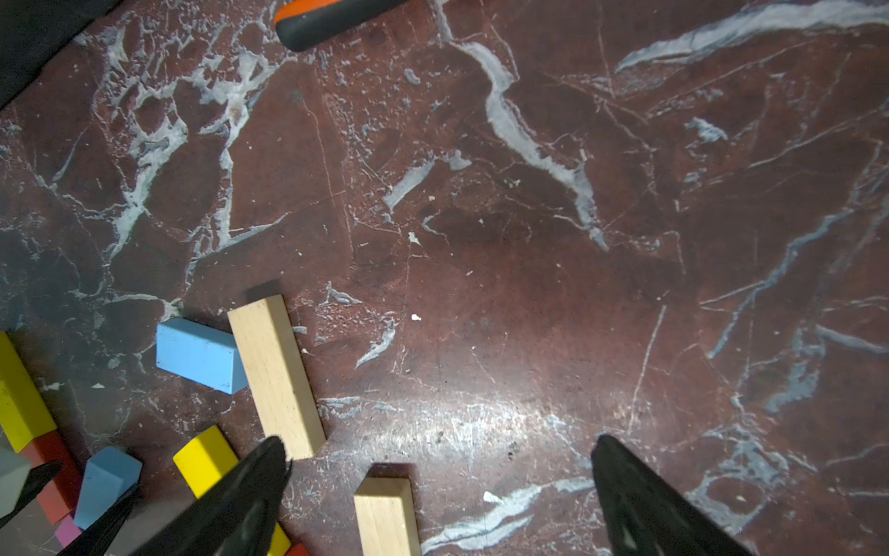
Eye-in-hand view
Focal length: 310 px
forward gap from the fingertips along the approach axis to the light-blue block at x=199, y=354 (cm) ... 8.8
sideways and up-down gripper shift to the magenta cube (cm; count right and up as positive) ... [-29.1, -18.7]
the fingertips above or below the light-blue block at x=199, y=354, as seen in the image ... below
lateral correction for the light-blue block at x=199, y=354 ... left
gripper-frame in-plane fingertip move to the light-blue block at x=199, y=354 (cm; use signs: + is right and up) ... [-14.8, -4.0]
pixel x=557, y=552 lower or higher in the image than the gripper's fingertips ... lower
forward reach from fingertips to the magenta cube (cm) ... 7.0
